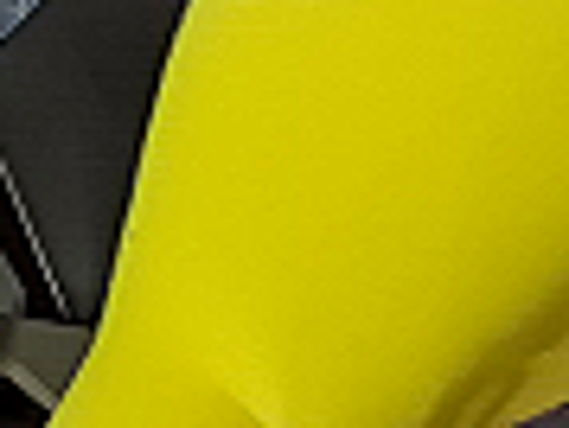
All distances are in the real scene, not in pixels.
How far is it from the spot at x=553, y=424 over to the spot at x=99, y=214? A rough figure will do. 618mm
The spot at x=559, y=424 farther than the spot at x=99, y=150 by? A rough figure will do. 301mm
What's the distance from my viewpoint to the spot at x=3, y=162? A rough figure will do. 486mm
